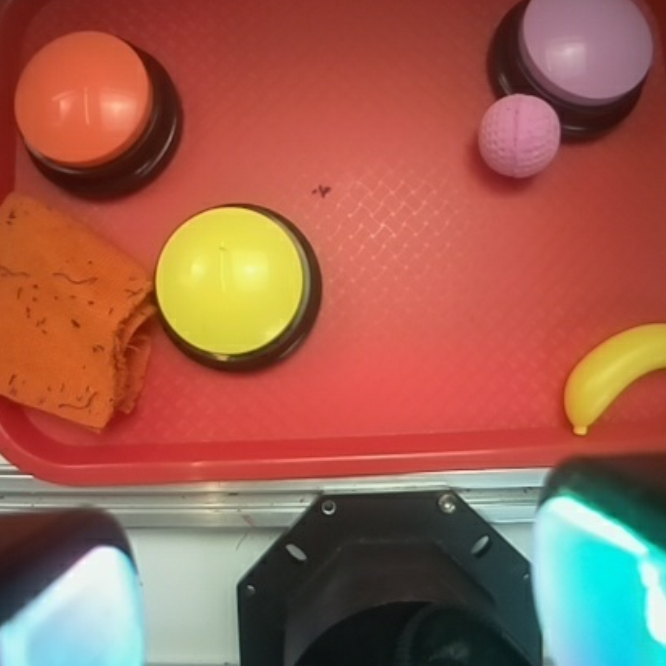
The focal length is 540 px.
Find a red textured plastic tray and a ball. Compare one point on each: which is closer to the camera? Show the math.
Red textured plastic tray: pixel (325, 76), depth ~ 29.3 cm
Ball: pixel (519, 133), depth ~ 26.0 cm
Compare the depths: 26.0 < 29.3
Closer: ball
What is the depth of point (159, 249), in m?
0.288
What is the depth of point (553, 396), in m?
0.289
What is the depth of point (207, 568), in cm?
28.3
